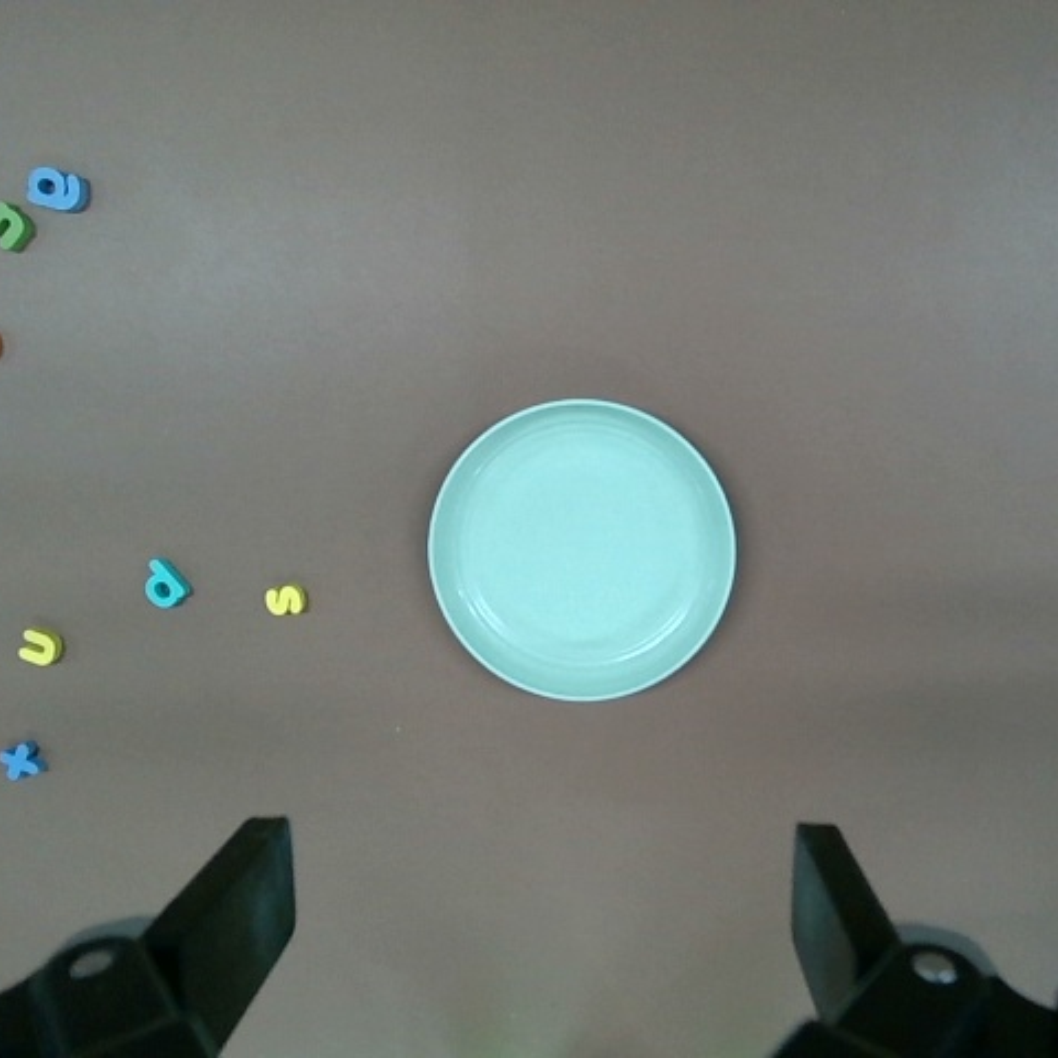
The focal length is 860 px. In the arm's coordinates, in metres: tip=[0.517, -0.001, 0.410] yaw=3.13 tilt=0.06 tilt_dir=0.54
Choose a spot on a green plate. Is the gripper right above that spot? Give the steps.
Green plate: pixel (583, 549)
Spot straight below the gripper: (615, 532)
Error right in the picture ≈ -0.021 m
Error up in the picture ≈ -0.011 m
Picture right, in the arm's axes = (cos(yaw), sin(yaw)) = (cos(3.13), sin(3.13)) = (-1.000, 0.012)
Picture up, in the arm's axes = (-sin(yaw), cos(yaw)) = (-0.012, -1.000)
Move = error right * picture right + error up * picture up = -0.021 * (-1.000, 0.012) + (-0.011) * (-0.012, -1.000) = (0.021, 0.011) m
Goal = tip + move = (0.517, -0.001) + (0.021, 0.011) = (0.538, 0.010) m
Distance to move = sqrt(0.021^2 + 0.011^2) = 0.024 m
Lined up (within 0.02 m)? 0.024 >= 0.02, so no
